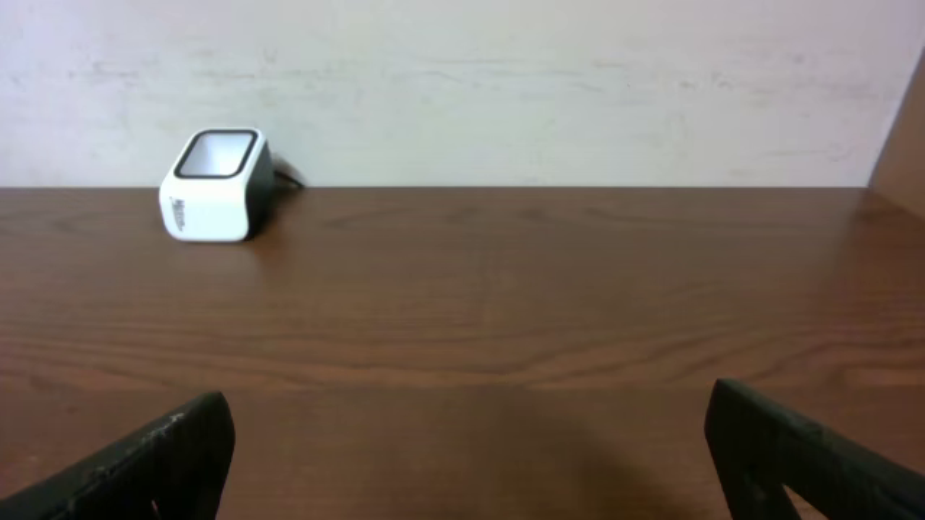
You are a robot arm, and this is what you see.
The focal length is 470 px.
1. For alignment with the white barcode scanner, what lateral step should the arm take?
Estimate: 240 millimetres left.
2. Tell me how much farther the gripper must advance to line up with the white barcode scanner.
About 374 millimetres along the axis.
